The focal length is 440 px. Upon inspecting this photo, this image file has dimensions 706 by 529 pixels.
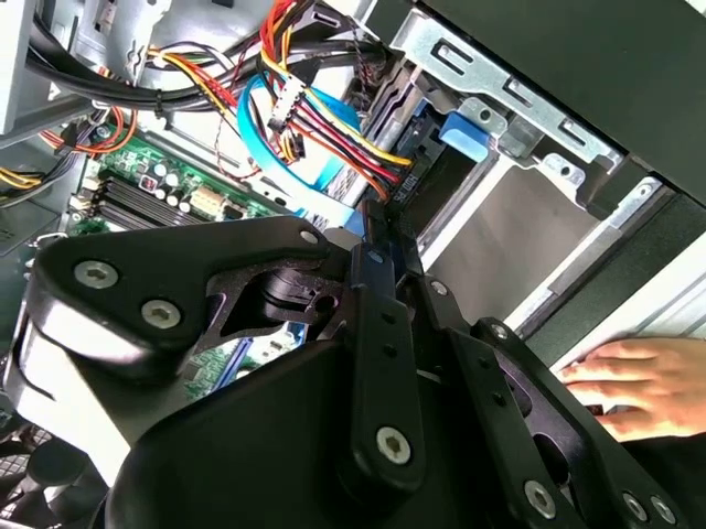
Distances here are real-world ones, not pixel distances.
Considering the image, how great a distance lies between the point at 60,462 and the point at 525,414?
346 millimetres

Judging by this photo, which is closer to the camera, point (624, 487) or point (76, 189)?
point (624, 487)

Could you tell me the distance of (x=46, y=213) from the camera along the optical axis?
12.72 inches

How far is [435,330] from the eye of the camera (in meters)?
0.108

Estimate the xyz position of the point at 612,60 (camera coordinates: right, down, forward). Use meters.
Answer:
(0.072, -0.056, 0.119)

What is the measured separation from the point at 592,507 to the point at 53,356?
9.9 centimetres

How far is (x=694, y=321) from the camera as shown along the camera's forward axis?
376 mm

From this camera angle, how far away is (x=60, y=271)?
6.9 centimetres

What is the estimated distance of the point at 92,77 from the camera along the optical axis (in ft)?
0.704

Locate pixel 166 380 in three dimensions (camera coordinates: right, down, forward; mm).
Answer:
(-31, 20, 72)

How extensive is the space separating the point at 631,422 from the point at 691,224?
0.294 m

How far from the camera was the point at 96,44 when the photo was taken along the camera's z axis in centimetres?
22.2

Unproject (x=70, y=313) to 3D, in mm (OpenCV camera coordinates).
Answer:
(-43, 8, 66)

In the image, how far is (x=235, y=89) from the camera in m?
0.228

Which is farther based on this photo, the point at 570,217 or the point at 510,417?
the point at 570,217

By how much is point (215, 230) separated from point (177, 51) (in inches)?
8.27

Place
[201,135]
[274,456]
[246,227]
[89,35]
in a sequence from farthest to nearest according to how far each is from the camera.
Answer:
1. [201,135]
2. [89,35]
3. [246,227]
4. [274,456]

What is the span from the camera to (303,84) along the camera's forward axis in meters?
0.132

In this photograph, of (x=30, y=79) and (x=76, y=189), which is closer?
(x=30, y=79)

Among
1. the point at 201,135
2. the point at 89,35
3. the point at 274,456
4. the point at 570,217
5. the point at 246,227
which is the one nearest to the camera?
the point at 274,456

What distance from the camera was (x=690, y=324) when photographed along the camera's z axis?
1.239 ft

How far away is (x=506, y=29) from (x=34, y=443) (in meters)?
0.412

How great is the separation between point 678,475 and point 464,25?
0.686 meters
